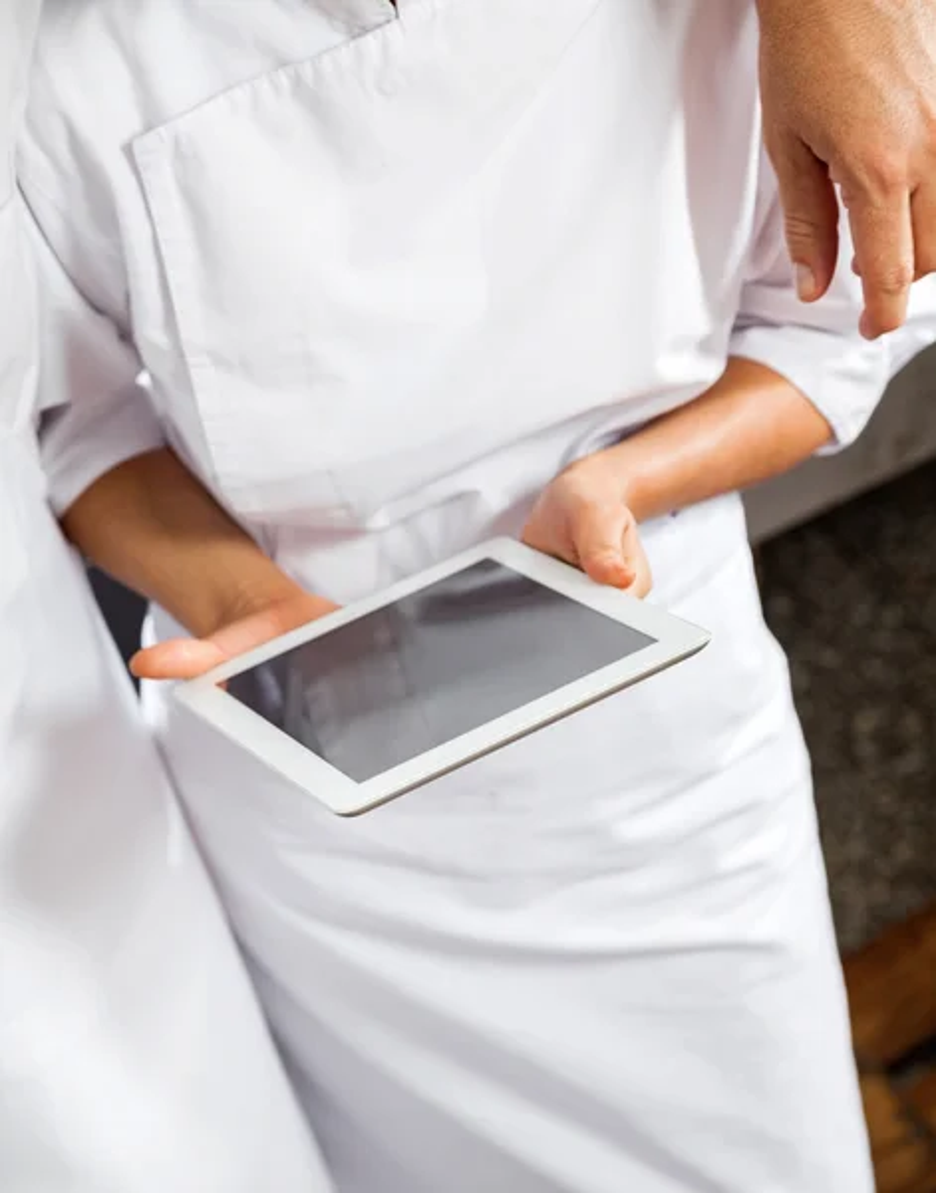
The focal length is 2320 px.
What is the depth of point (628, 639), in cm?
111.1
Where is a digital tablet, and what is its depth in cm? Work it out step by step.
Pixel: (436, 675)
Endpoints: (217, 730), (702, 631)
Size in pixels = √((702 − 217)² + (730 − 631)²) = 495 px
Actual size ≈ 24.0 cm
Depth = focal length × actual size / size in pixels = 2320 × 24.0 / 495 = 112.5 cm
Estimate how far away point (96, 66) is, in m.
1.115
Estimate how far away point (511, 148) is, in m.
1.155
